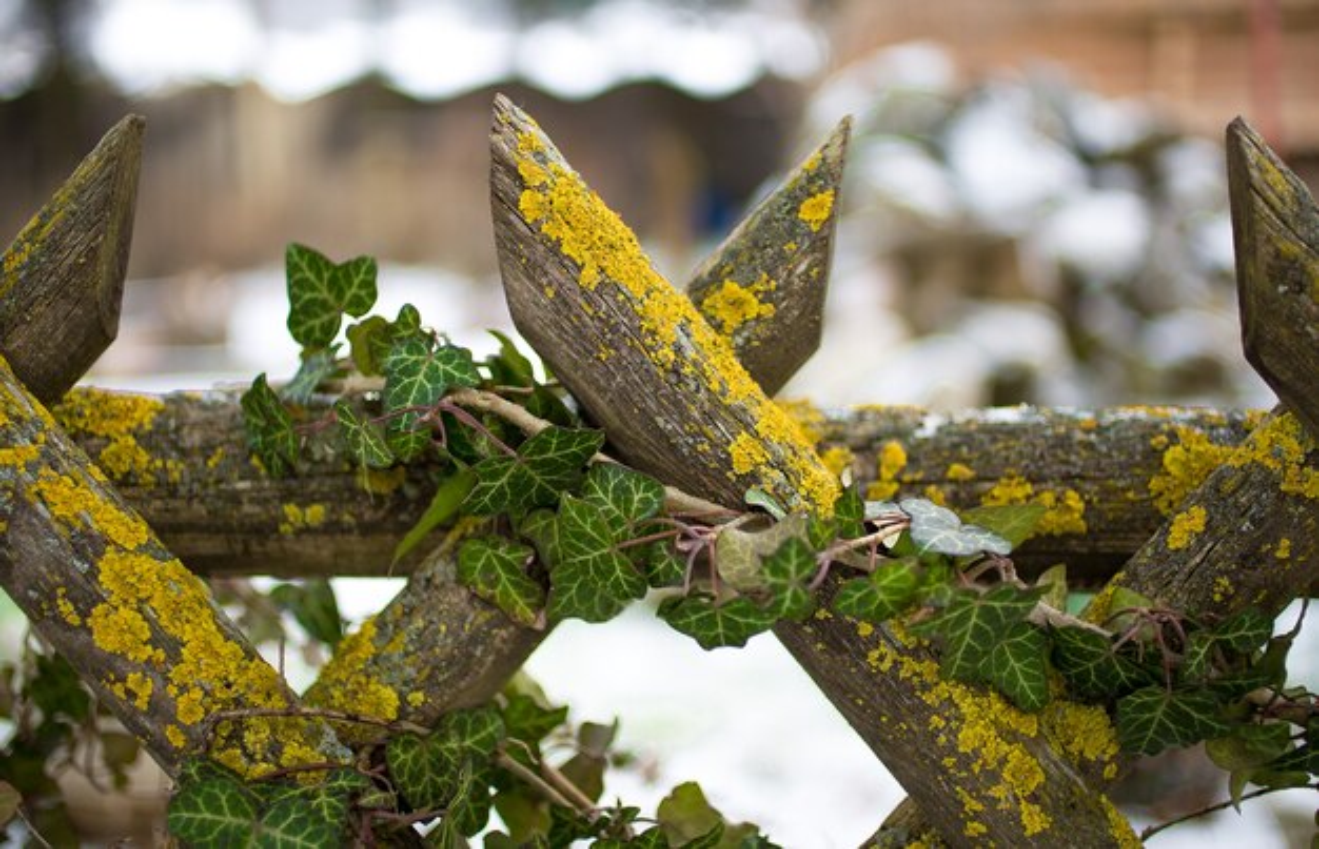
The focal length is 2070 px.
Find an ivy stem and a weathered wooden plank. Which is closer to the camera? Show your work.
Ivy stem: at (599, 458), depth ≈ 79.9 cm
Weathered wooden plank: at (879, 447), depth ≈ 88.5 cm
Depths: 79.9 < 88.5
Closer: ivy stem
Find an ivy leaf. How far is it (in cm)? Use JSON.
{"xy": [532, 472], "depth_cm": 79.4}
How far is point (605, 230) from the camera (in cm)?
79.0
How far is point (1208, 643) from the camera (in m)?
0.790
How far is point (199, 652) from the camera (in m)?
0.798
